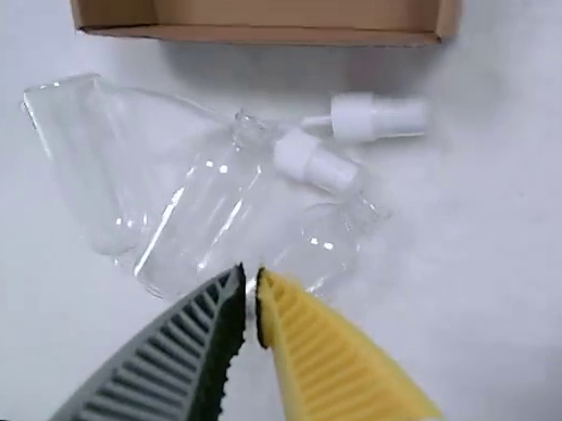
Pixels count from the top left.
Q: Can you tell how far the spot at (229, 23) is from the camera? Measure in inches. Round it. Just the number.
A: 9
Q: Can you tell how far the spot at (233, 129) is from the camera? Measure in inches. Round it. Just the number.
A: 10
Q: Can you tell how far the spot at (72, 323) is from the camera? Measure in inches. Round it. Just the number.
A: 14
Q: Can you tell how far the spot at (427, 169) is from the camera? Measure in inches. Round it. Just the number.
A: 9
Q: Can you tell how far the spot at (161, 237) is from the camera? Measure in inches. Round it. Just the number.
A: 12
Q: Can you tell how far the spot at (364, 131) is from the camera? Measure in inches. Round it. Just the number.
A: 9
